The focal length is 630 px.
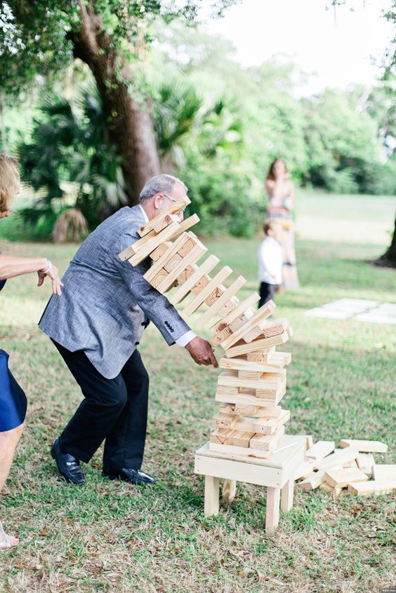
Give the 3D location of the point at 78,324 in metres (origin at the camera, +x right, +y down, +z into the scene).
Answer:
(-0.69, 0.16, 3.62)

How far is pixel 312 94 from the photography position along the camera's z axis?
39750 millimetres

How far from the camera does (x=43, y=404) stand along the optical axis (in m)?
5.38

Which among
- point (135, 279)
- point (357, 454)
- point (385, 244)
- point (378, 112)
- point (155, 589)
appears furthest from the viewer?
point (378, 112)

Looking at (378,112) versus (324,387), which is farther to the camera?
(378,112)

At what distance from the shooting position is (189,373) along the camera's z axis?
6.43 metres

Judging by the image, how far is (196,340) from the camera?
11.3 feet

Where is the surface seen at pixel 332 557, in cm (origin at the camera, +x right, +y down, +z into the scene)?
(68, 133, 321)

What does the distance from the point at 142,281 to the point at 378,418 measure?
267 cm

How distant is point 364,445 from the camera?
448 centimetres

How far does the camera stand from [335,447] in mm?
4648

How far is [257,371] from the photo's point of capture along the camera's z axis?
338 cm

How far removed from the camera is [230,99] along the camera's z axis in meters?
17.1

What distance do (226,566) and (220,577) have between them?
0.11 metres

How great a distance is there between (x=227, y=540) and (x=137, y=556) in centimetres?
48

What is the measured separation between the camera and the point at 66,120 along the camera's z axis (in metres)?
15.1

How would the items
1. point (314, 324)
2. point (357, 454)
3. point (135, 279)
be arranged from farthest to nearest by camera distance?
point (314, 324)
point (357, 454)
point (135, 279)

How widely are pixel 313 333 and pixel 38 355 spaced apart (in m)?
3.40

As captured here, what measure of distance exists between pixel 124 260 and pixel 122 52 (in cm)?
655

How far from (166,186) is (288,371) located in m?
3.39

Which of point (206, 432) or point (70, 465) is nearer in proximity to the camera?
point (70, 465)

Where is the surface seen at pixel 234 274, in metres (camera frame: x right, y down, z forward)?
(0.72, -0.44, 12.55)

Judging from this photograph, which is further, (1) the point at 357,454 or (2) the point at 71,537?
(1) the point at 357,454
